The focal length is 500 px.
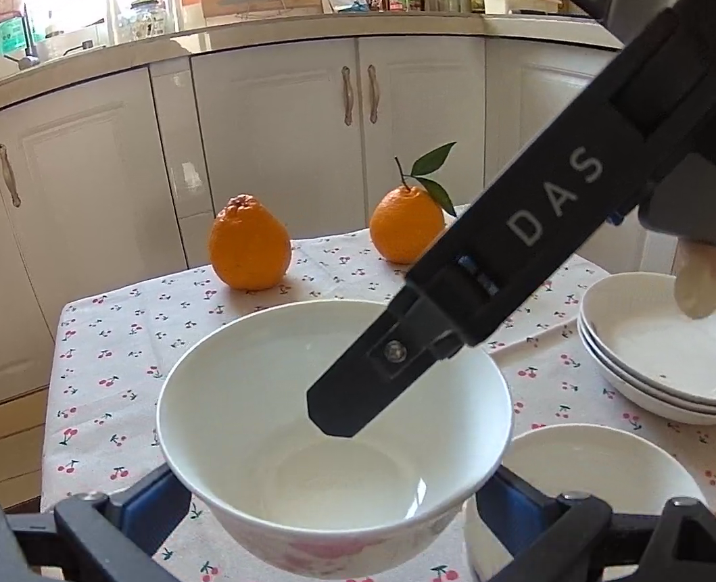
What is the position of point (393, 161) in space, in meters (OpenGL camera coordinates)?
(0.091, 0.335, -1.267)

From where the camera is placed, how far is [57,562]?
0.07 metres

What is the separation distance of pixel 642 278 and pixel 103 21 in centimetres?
148.2

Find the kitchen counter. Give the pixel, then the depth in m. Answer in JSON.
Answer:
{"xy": [272, 31], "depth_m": 0.963}

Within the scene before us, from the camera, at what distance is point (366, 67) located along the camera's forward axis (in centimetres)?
112.4

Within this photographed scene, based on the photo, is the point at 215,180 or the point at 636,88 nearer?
the point at 636,88

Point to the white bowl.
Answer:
[333, 441]

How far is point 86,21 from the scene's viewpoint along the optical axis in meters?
1.19

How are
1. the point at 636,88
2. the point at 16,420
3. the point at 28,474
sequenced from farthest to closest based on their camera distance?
the point at 16,420 > the point at 28,474 > the point at 636,88

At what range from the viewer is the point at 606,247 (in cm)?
105.8

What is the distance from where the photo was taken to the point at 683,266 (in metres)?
0.13

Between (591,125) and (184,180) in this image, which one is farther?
(184,180)

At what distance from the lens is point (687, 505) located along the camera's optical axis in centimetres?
8.3

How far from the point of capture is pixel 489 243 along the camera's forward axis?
86mm

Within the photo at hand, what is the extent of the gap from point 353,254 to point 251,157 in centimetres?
64.7

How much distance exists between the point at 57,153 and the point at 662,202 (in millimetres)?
1093

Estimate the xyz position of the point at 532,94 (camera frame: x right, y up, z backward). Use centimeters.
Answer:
(43.3, 49.7, -113.7)

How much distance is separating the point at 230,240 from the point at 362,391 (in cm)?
37.7

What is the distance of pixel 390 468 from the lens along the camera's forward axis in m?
0.17
